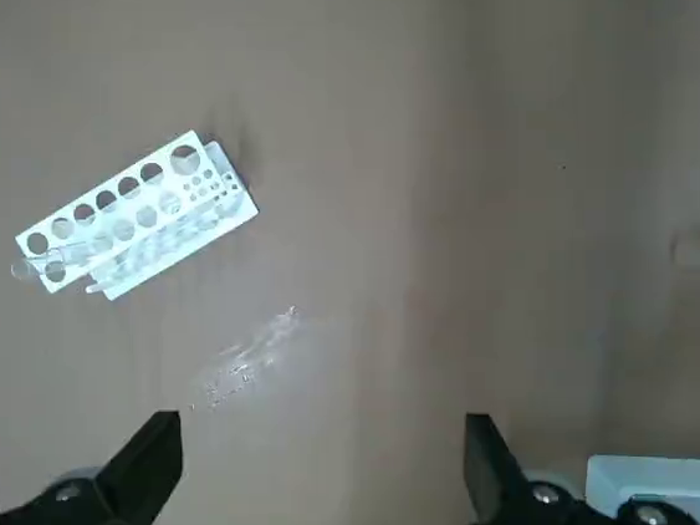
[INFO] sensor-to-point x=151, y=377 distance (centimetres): 61.7
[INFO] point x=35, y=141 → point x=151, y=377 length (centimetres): 32.1
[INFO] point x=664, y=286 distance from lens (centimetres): 59.0
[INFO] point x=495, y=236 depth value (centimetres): 58.5
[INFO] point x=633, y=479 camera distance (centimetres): 57.3
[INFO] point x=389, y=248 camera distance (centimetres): 58.9
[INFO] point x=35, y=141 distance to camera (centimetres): 57.8
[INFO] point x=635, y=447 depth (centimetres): 61.9
